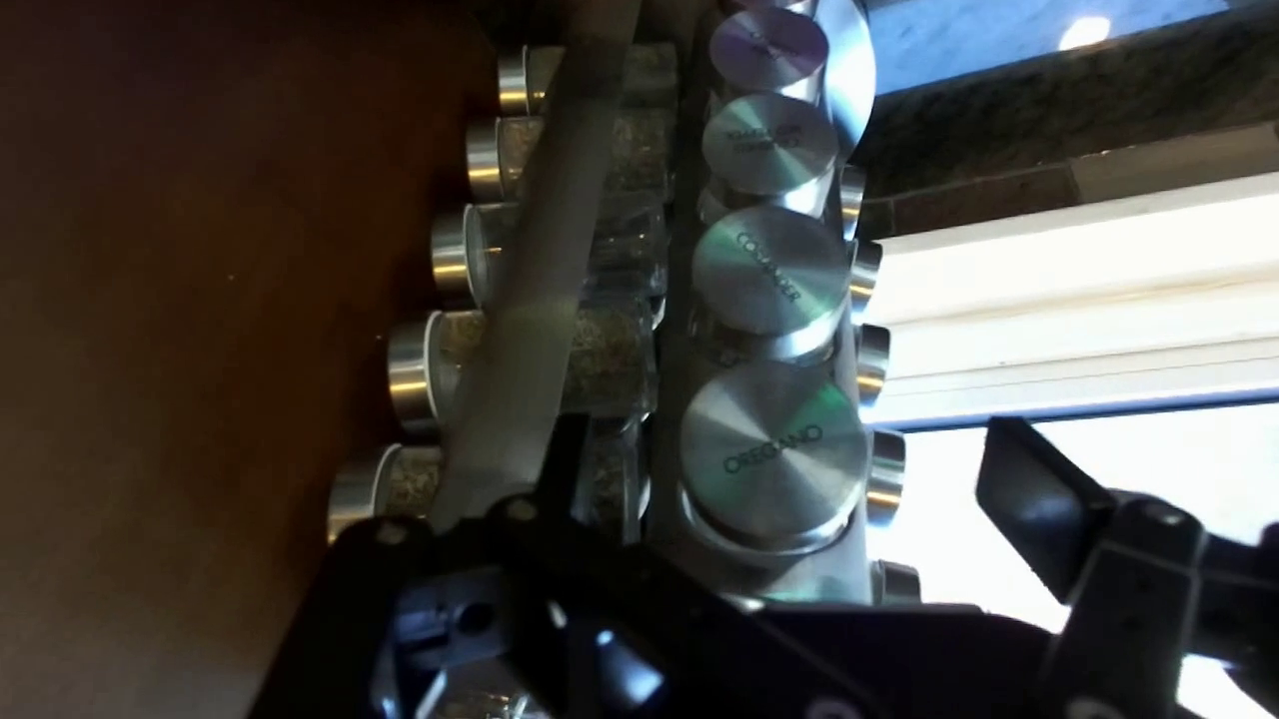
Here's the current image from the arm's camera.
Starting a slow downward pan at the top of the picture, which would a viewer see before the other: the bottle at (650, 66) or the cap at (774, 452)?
the bottle
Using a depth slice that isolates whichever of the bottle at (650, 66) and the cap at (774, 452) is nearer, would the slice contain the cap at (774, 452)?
yes
